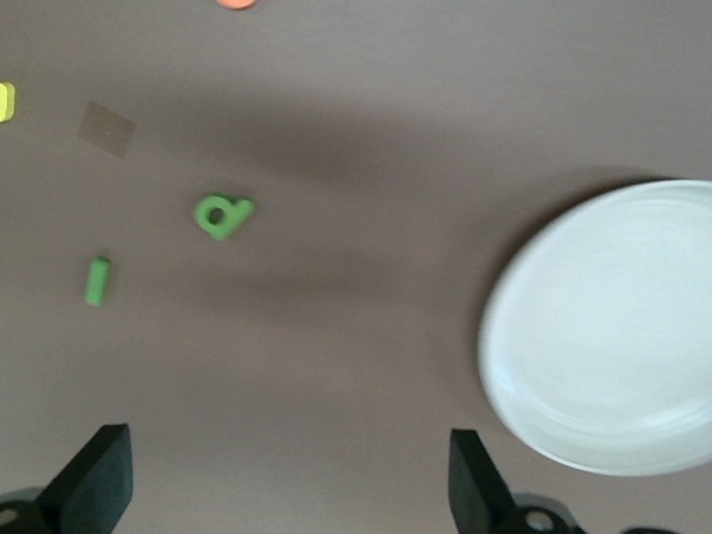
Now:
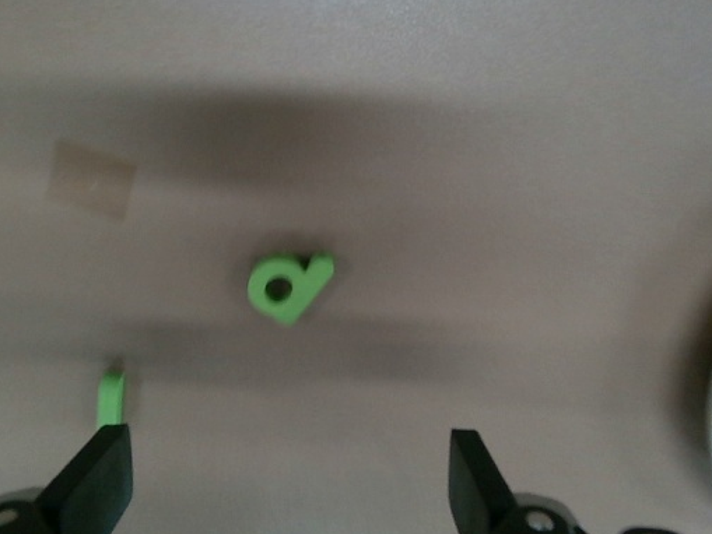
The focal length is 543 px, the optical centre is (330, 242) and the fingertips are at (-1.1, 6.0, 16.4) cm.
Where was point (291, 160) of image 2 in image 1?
[234, 133]
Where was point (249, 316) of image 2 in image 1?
[195, 231]
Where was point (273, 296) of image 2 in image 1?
[211, 220]
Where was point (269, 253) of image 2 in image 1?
[212, 192]
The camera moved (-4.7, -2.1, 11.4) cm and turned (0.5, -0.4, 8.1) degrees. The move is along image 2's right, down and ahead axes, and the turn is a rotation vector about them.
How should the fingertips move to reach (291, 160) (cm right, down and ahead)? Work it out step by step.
Same point in image 1: (234, 133)
Lens distortion: small
Without the rotation = (234, 133) rotated by (-0.5, 0.4, -8.1) degrees = (224, 152)
Parallax in x = 224 - 291 = -67 px
Pixels from centre = 224 - 330 = -106 px
Depth = (focal length × move right - pixels from centre × move ahead) / parallax = (543 × (-4.7) - (-106) × 11.4) / (-67) = (-2552.1 - (-1208.4)) / (-67) = -1343.7 / (-67) = 20.1 cm
Right of the camera = (x - centre x) × depth / focal length = (291 - 330) × 20.1 / 543 = -1.4 cm
Down from the camera = (y - centre y) × depth / focal length = (160 - 242) × 20.1 / 543 = -3.0 cm
From the fingertips = (right, down, depth) - fingertips = (-1.4, -3.0, 20.1) - (-1.1, 6.0, 16.4) = (-0.3, -9.0, 3.7) cm
Between the fingers? no
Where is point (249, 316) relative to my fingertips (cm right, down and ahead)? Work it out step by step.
Same point in image 1: (195, 231)
Lens distortion: small
Without the rotation = (195, 231) rotated by (-0.5, 0.4, -8.1) degrees = (199, 255)
Parallax in y = 255 - 316 = -61 px
Pixels from centre = 255 - 242 = 13 px
Depth = (focal length × move down - pixels from centre × move ahead) / parallax = (543 × (-2.1) - 13 × 11.4) / (-61) = (-1140.3 - 148.2) / (-61) = -1288.5 / (-61) = 21.1 cm
Right of the camera = (x - centre x) × depth / focal length = (249 - 330) × 21.1 / 543 = -3.1 cm
Down from the camera = (y - centre y) × depth / focal length = (316 - 242) × 21.1 / 543 = 2.9 cm
From the fingertips = (right, down, depth) - fingertips = (-3.1, 2.9, 21.1) - (-1.1, 6.0, 16.4) = (-2.0, -3.1, 4.7) cm
Between the fingers? no
